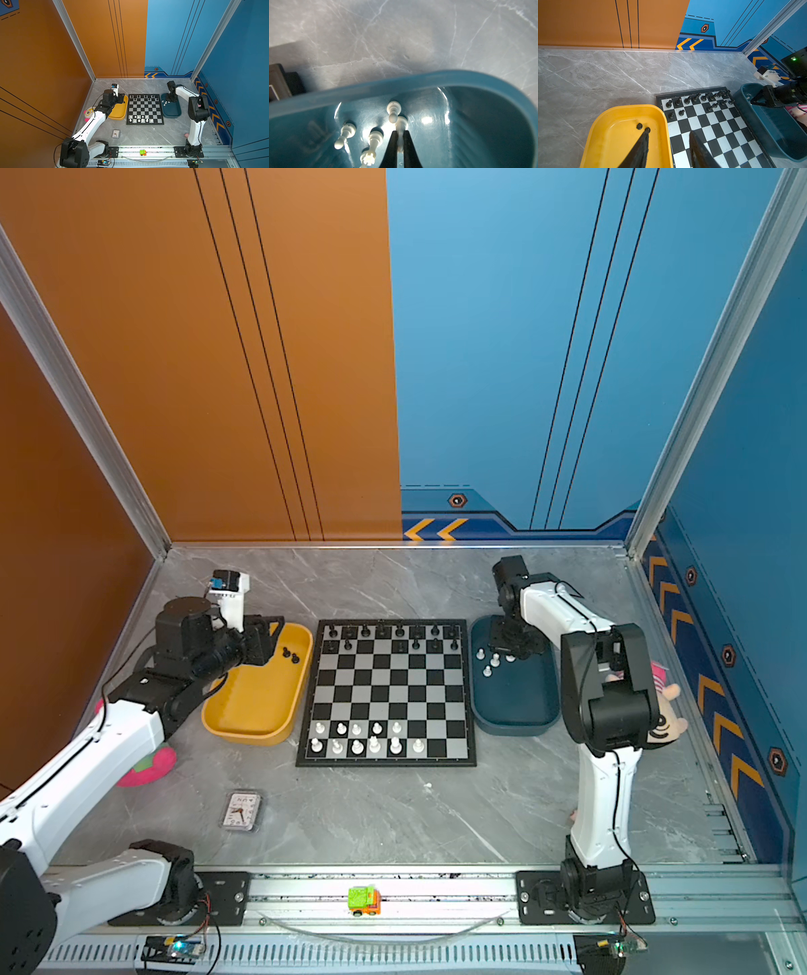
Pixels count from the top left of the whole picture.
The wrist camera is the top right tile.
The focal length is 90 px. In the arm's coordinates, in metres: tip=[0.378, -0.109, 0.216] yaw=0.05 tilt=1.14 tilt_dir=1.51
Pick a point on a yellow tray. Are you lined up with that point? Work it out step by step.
Yellow tray: at (619, 145)
Spot straight below the gripper: (650, 151)
Offset right in the picture ≈ -0.079 m
Offset up in the picture ≈ 0.012 m
Picture right, in the arm's axes = (cos(yaw), sin(yaw)) = (cos(0.05), sin(0.05)) = (0.999, 0.050)
Picture up, in the arm's axes = (-sin(yaw), cos(yaw)) = (-0.050, 0.999)
Move = offset right × picture right + offset up × picture up = -0.079 × (0.999, 0.050) + 0.012 × (-0.050, 0.999) = (-0.080, 0.008) m
New position = tip + move = (0.378, -0.109) + (-0.080, 0.008) = (0.298, -0.101) m
Length of the move = √((-0.080)² + 0.008²) = 0.080 m
Lined up (within 0.02 m)? 0.080 ≥ 0.02, so no
